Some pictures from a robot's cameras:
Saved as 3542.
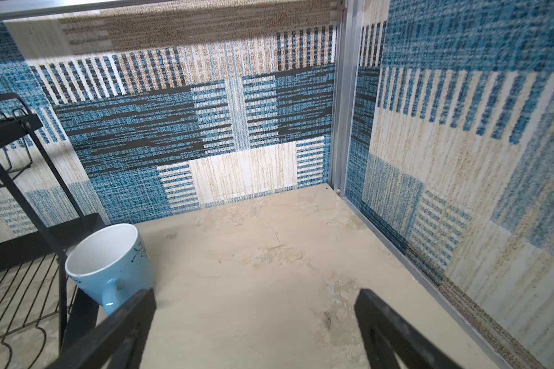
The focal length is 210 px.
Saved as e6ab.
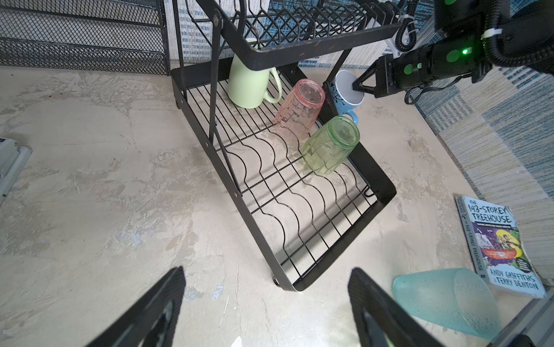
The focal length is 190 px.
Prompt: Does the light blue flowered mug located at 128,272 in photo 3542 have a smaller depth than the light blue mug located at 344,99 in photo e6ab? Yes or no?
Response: Yes.

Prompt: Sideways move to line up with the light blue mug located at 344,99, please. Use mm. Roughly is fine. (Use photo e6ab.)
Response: 163 to the right

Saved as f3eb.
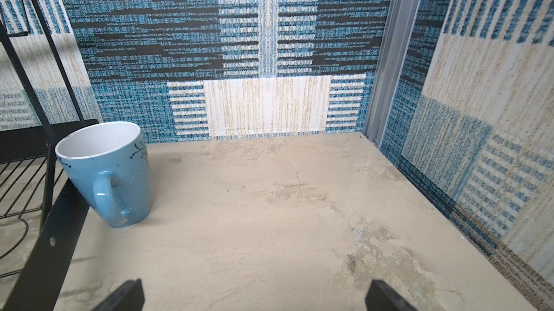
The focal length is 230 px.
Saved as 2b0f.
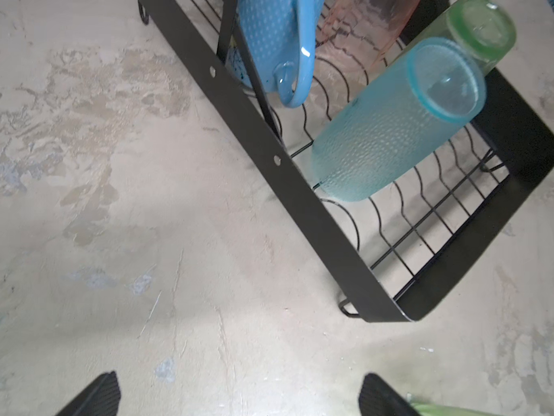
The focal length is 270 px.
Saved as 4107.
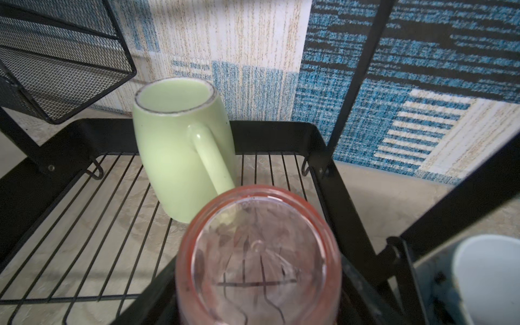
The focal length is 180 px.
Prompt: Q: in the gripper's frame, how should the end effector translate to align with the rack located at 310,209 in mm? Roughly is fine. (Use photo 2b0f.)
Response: 57 to the right, 6 up

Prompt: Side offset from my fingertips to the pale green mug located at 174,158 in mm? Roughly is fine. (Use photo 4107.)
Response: 60 to the left

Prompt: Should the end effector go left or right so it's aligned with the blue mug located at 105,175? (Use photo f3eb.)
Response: left

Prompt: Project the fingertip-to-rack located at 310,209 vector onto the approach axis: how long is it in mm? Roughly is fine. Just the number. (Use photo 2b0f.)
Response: 144

